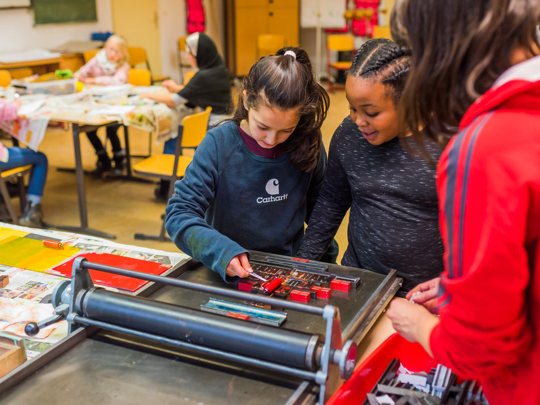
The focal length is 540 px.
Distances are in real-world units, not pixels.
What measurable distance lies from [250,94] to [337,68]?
7.79m

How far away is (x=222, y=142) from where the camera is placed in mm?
1408

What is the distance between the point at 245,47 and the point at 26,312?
8573 millimetres

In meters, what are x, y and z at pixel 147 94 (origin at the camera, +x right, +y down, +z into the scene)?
(-0.89, -0.78, 3.91)

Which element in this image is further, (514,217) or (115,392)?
(115,392)

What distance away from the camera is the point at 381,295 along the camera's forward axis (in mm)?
1117

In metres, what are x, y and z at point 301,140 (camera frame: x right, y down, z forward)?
(0.08, -0.17, 1.45)

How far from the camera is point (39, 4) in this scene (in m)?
6.50

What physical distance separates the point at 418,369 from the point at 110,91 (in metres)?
3.76

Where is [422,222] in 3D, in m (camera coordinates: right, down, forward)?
(0.38, 0.05, 1.35)

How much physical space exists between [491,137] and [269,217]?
94 cm

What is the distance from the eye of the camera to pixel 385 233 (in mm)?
1372

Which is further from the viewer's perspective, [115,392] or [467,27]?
[115,392]

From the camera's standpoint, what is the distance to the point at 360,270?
1217 mm

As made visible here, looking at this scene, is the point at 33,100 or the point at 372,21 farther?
the point at 372,21

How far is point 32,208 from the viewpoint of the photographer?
142 inches

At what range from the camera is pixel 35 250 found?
1520 mm

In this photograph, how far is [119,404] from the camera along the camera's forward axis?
79 cm

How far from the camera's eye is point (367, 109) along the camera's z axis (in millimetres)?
1211

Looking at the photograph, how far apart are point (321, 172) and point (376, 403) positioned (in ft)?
2.65

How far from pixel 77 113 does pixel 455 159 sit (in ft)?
10.9

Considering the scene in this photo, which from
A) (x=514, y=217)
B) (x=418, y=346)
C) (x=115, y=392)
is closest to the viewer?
(x=514, y=217)

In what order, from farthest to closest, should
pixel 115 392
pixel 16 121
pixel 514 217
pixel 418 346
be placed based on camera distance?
pixel 16 121 > pixel 418 346 > pixel 115 392 > pixel 514 217
